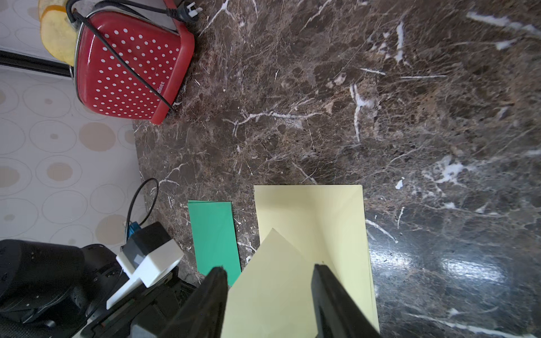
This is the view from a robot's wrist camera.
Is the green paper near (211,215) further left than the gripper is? Yes
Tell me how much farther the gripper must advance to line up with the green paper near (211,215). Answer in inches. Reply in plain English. Moving straight along its axis, the tool tip reaches the level of the green paper near (211,215) after 12.2 in.
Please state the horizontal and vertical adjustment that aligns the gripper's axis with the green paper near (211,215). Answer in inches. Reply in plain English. To center the green paper near (211,215) on the tool axis, the gripper moves 5.8 in to the left and 8.8 in down.
